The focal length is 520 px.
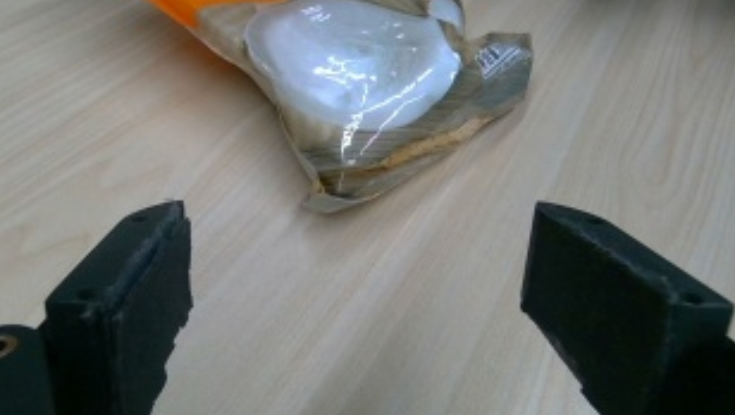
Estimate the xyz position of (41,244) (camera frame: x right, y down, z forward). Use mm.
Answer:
(-113, 13, 168)

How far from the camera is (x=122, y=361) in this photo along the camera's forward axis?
0.213 feet

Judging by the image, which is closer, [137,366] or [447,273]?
[137,366]

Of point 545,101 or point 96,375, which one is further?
point 545,101

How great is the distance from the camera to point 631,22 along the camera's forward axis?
31.0 centimetres

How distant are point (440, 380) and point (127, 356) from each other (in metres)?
0.113

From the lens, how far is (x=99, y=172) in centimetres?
19.1

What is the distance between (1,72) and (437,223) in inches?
8.11

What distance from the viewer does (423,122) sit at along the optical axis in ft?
0.673

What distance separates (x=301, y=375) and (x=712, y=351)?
4.27 inches

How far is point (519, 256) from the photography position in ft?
0.635

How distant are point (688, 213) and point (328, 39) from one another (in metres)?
0.160

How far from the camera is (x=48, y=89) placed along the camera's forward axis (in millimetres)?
217

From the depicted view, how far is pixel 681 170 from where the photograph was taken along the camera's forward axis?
0.235 metres

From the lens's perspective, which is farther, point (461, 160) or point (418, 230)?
point (461, 160)

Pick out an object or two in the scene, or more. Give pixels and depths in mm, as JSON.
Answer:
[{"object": "packet", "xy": [344, 48], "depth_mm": 211}]

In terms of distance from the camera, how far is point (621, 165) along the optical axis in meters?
0.231

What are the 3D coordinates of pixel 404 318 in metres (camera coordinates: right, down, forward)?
(0.011, 0.036, 0.171)
